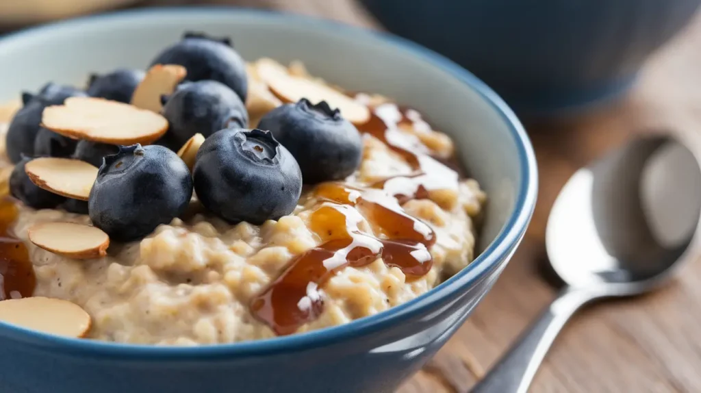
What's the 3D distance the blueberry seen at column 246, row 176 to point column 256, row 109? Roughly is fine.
4 centimetres
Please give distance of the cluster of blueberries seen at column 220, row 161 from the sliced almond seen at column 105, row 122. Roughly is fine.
3 centimetres
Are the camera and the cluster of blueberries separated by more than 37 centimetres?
no
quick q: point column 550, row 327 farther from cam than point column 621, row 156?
no
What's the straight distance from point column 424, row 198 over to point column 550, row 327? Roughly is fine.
3 centimetres
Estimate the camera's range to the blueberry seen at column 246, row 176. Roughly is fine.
17 centimetres
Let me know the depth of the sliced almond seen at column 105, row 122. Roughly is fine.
19 centimetres
